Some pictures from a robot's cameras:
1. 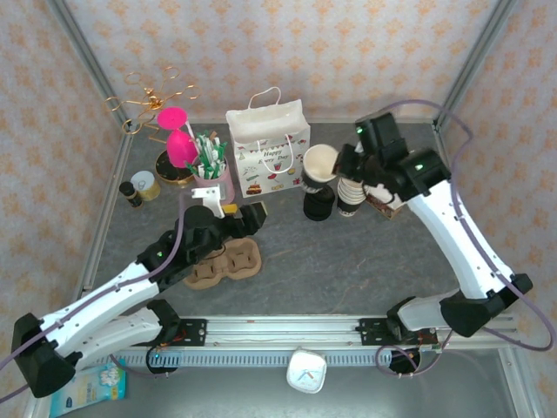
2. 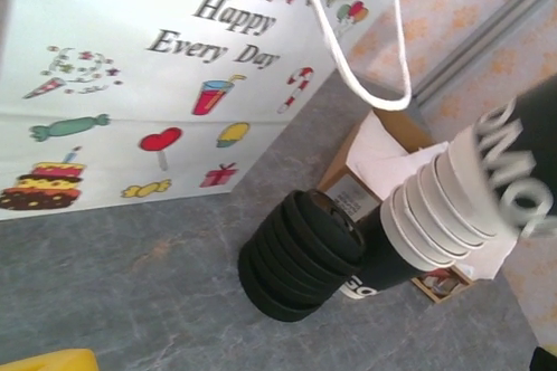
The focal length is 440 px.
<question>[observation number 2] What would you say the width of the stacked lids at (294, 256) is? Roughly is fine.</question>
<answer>11cm</answer>
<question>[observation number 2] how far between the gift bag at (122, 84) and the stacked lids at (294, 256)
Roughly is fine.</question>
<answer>18cm</answer>
